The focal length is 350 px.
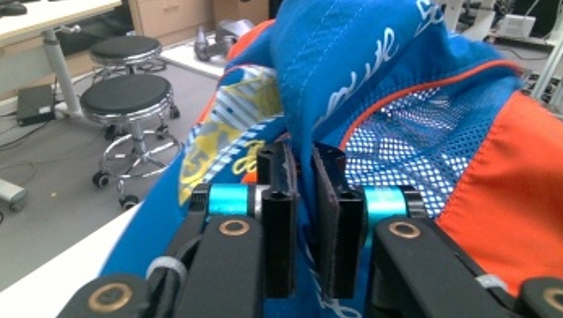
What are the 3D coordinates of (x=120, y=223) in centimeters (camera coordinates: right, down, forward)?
(-21.1, 8.4, 45.2)

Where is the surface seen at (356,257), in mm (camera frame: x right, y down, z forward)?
(18, 24, 86)

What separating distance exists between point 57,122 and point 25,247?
2.929ft

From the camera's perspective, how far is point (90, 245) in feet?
1.379

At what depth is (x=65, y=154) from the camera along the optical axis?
62.93 inches

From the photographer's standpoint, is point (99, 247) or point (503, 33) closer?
point (99, 247)

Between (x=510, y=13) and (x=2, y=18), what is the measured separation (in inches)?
146.56

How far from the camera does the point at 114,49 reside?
1543 mm

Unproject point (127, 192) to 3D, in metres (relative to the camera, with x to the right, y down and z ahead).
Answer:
(-0.614, 0.132, 1.372)

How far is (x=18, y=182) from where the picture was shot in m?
1.437

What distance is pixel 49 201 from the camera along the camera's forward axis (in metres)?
1.349

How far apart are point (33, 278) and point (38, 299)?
0.033 meters

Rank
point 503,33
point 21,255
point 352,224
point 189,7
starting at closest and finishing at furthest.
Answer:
1. point 352,224
2. point 21,255
3. point 189,7
4. point 503,33

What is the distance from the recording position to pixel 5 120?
1832mm

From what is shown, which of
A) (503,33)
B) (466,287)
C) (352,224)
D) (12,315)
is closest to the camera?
(466,287)

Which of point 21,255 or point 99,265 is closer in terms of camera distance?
point 99,265

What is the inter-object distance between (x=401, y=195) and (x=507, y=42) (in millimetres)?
3887

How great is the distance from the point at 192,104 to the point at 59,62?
70.7 centimetres

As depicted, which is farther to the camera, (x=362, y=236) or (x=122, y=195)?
(x=122, y=195)

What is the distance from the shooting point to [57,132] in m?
1.757

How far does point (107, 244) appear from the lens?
42.4cm

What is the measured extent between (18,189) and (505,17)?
3.779 metres

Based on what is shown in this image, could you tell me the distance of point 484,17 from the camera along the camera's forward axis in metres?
2.462
